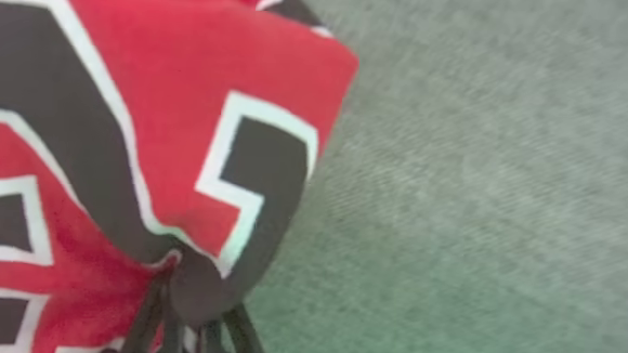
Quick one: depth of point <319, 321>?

In this image, the depth of point <319, 321> is roughly 107 mm.

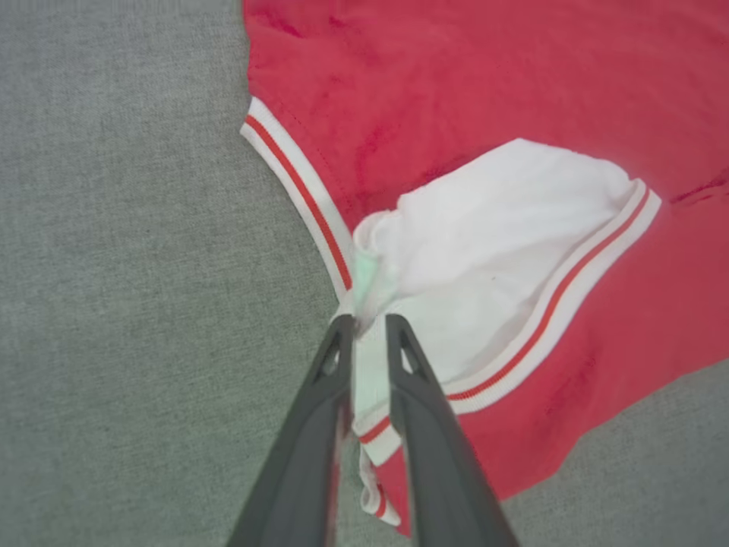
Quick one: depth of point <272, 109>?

In this image, the depth of point <272, 109> is roughly 155 mm.

